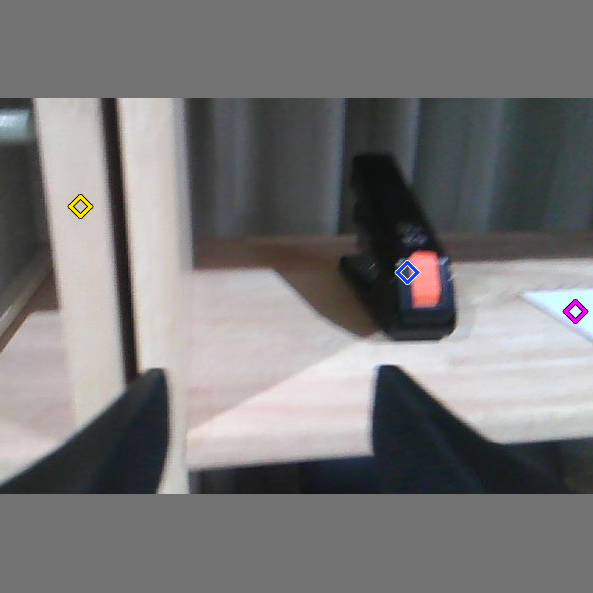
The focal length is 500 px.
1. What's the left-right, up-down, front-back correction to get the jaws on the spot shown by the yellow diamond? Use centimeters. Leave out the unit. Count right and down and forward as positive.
(-6.4, -2.9, 6.9)
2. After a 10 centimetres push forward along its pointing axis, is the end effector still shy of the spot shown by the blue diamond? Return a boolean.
True
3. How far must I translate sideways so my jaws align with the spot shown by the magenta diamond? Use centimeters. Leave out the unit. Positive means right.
20.9
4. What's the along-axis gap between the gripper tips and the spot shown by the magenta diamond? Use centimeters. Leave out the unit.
20.7
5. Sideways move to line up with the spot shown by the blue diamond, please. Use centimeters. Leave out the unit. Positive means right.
8.2
